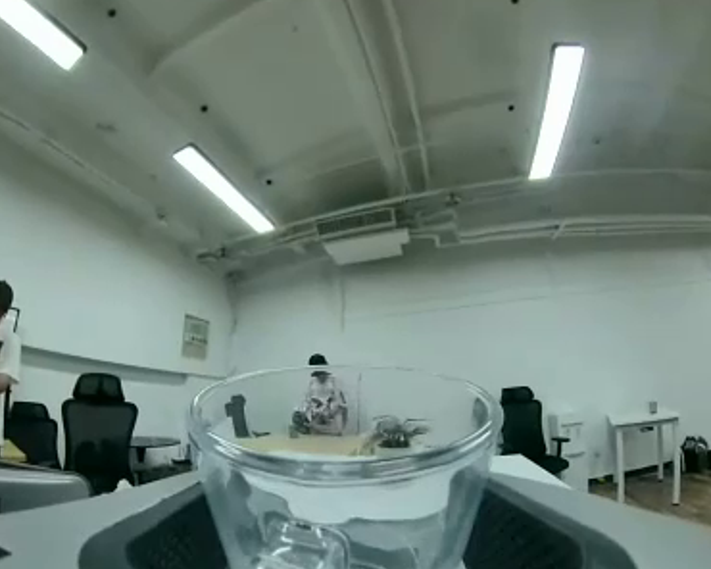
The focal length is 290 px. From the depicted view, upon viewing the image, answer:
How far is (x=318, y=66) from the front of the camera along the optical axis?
7.056 ft

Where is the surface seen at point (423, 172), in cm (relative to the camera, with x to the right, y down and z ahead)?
(75.4, -126.8, 319.4)

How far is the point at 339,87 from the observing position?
92.34 inches

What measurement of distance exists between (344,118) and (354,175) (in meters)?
0.762

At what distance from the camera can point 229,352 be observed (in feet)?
13.519

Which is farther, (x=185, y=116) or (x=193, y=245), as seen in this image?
(x=193, y=245)

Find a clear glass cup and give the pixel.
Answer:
(339, 502)

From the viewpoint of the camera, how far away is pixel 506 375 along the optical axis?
2908 millimetres

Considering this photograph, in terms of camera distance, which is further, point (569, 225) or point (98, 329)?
point (569, 225)

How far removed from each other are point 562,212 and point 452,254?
5.069 ft

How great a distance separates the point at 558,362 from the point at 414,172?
270.1 cm

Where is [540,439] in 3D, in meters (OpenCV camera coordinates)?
(1.899, 1.494, 2.375)

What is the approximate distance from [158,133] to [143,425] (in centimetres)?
300.2

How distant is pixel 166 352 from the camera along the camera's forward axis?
121.27 inches

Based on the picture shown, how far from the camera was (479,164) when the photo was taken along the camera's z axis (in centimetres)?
329.5

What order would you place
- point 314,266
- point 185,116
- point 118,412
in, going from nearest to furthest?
point 118,412, point 185,116, point 314,266

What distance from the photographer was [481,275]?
3.439 metres

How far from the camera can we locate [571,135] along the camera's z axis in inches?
109.96
